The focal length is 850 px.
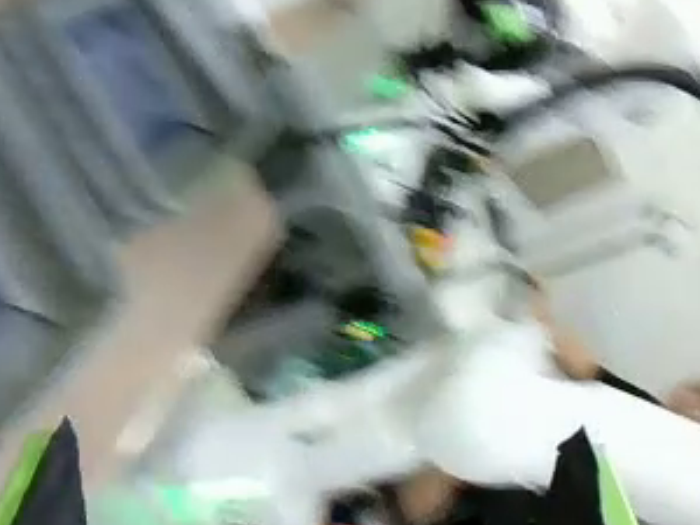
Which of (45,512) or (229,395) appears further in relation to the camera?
(229,395)

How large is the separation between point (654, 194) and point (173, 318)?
2980mm

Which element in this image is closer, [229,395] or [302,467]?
[302,467]

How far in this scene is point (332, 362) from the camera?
268.0cm

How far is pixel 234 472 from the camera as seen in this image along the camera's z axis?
0.879 meters

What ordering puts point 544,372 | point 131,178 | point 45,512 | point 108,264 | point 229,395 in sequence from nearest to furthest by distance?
point 45,512
point 108,264
point 131,178
point 544,372
point 229,395

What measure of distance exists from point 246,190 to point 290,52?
0.910 m

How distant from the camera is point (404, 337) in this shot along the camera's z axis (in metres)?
2.454

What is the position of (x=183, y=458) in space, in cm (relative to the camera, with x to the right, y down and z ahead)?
(-17.9, 21.5, 89.8)

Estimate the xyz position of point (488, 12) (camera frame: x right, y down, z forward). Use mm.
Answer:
(112, -197, 650)

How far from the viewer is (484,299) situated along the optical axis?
7.420 ft

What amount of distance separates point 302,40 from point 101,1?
1.166 metres

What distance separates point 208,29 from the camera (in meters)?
0.861

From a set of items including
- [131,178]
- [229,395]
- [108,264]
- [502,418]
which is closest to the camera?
[108,264]

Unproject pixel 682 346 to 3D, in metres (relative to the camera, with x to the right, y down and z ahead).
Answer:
(1.490, 0.377, 3.596)

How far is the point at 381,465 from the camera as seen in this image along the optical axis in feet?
2.788

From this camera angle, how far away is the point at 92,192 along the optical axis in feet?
2.115

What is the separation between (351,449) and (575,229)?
8.263 feet

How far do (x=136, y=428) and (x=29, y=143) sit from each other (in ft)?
0.796

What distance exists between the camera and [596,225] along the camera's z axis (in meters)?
3.171

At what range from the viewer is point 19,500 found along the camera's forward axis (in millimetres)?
110

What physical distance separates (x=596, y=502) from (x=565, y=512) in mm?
12
